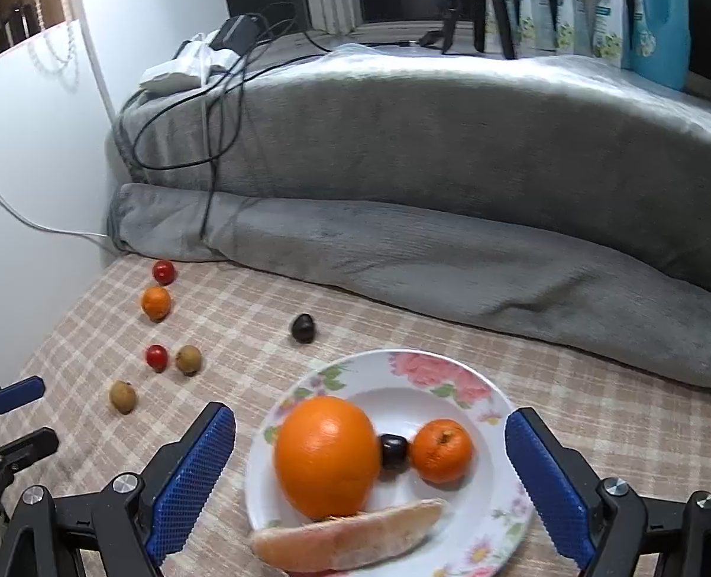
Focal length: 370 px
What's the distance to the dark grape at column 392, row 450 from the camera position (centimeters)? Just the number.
21.4
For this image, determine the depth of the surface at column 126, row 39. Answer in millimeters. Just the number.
390
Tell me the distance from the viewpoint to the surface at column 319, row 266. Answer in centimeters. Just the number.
35.2
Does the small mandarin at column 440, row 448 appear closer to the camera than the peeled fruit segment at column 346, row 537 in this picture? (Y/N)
N
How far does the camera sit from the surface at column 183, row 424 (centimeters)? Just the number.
27.1
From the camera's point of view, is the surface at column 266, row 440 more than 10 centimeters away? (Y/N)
Y
